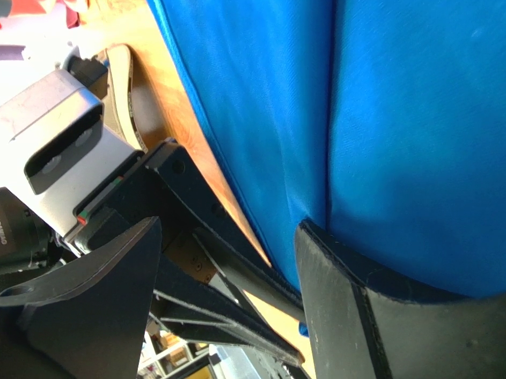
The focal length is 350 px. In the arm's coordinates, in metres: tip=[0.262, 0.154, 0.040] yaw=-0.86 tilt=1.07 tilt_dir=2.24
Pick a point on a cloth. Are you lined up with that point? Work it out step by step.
Cloth: at (383, 103)
Spot straight below the gripper: (277, 200)
Offset right in the image ≈ 0.029 m
Offset up in the image ≈ 0.069 m
Image right, in the arm's axes = (cos(yaw), sin(yaw)) = (cos(-0.86), sin(-0.86)) = (0.652, -0.758)
Image up, in the arm's axes = (-sin(yaw), cos(yaw)) = (0.758, 0.652)
Move = offset right × image right + offset up × image up = 0.029 × (0.652, -0.758) + 0.069 × (0.758, 0.652) = (0.071, 0.023) m
New position = tip + move = (0.262, 0.154) + (0.071, 0.023) = (0.333, 0.177) m
Length of the move = √(0.071² + 0.023²) = 0.075 m
Lined up (within 0.02 m)? 0.075 ≥ 0.02, so no
